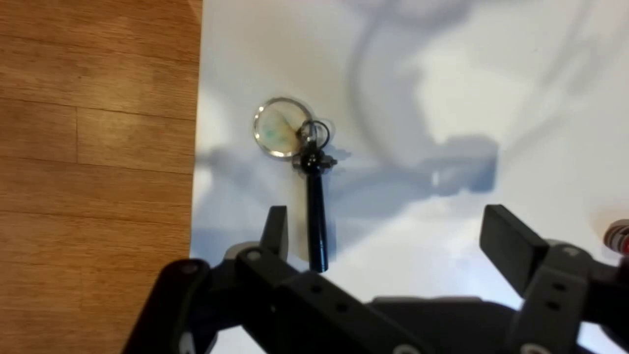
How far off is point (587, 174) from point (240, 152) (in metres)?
0.205

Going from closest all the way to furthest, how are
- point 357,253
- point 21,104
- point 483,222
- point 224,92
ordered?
point 483,222 → point 224,92 → point 357,253 → point 21,104

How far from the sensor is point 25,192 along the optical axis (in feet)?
3.093

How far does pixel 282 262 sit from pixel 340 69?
0.382 ft

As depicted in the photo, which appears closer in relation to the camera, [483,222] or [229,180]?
[483,222]

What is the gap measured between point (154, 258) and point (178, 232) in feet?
0.344

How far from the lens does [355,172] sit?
0.202m

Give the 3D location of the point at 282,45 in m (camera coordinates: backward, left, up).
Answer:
(-0.185, 0.017, 0.069)

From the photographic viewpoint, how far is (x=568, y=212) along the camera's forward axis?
22.0 centimetres

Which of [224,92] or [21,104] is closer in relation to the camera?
[224,92]

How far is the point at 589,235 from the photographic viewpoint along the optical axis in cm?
22.5

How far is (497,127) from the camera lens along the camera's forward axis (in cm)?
20.4

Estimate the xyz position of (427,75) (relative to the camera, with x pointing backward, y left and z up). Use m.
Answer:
(-0.195, -0.061, 0.056)

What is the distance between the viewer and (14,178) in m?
0.932

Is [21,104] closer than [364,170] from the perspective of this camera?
No

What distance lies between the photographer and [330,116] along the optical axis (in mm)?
194

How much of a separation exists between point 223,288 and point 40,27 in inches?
41.48

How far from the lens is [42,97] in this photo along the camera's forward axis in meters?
0.895

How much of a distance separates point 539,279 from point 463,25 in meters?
0.146

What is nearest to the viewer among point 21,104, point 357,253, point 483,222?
point 483,222

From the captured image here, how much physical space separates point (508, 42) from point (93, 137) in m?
0.999

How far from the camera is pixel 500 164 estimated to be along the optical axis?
0.687 ft

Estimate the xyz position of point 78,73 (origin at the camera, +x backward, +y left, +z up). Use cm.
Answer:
(-89.0, 58.5, 26.0)
